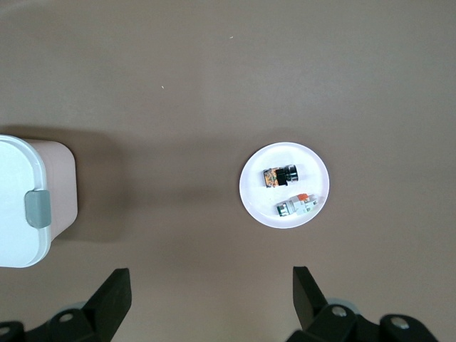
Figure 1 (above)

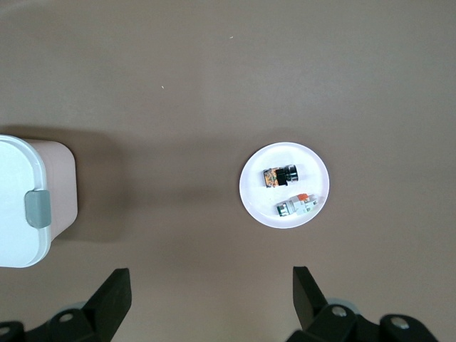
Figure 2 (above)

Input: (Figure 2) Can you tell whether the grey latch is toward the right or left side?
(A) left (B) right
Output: (A)
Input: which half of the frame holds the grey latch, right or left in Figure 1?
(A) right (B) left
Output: (B)
